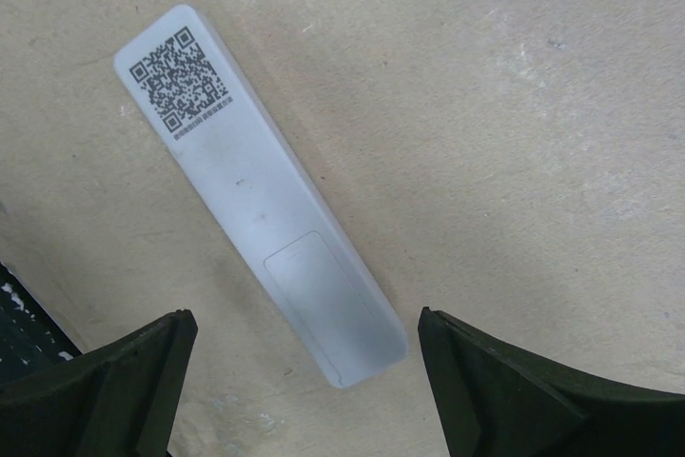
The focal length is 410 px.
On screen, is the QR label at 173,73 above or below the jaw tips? above
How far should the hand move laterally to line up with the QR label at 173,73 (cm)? left 4.4cm
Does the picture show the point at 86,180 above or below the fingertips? above
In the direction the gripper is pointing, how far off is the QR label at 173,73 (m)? 0.051m
